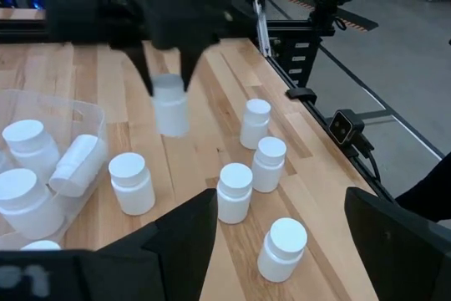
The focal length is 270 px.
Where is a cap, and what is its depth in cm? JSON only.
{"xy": [271, 150], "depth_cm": 33.2}
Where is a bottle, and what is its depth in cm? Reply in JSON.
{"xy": [129, 170], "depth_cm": 27.8}
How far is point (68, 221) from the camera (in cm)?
29.5
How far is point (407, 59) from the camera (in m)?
3.044
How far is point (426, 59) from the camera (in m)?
3.154
